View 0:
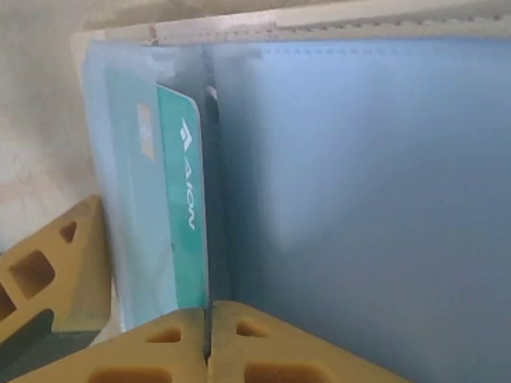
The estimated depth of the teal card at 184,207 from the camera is 103 mm.
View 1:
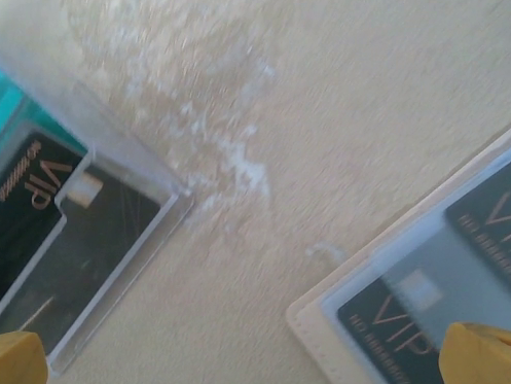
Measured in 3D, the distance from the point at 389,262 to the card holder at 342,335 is 29 mm.
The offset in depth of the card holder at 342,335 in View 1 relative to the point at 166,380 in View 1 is -21 mm.
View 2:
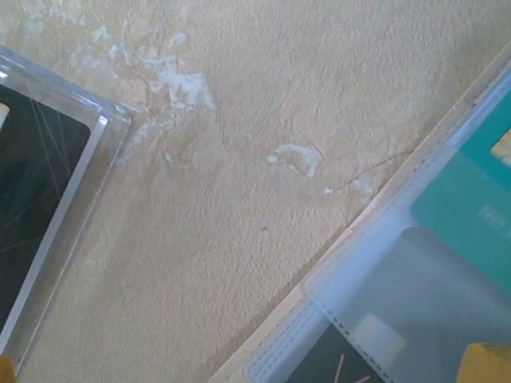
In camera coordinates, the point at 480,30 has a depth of 121 mm.
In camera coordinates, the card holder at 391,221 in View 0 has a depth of 74 mm.
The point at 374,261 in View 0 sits 78 mm from the camera.
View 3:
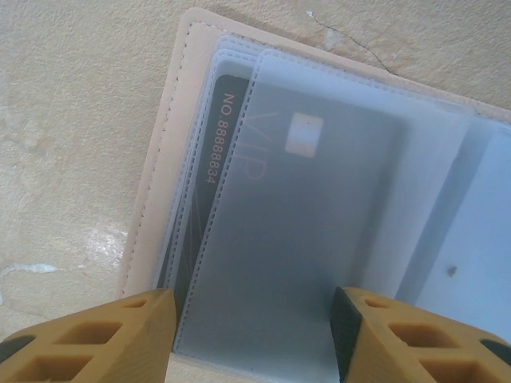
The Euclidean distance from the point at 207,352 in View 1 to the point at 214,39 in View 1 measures 130 mm.
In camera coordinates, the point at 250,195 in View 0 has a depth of 101 mm.
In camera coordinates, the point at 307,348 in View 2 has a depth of 116 mm.
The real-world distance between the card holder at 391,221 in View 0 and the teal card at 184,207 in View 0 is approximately 43 mm.
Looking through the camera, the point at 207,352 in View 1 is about 153 mm away.
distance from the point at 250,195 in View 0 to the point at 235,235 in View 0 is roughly 12 mm
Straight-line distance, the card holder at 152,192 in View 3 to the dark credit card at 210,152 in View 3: 25 mm.
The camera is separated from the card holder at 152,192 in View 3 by 100 mm.
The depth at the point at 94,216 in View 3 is 103 mm.
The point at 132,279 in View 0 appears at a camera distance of 146 mm.
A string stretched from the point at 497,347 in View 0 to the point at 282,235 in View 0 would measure 39 mm.
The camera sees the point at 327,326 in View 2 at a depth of 115 mm.
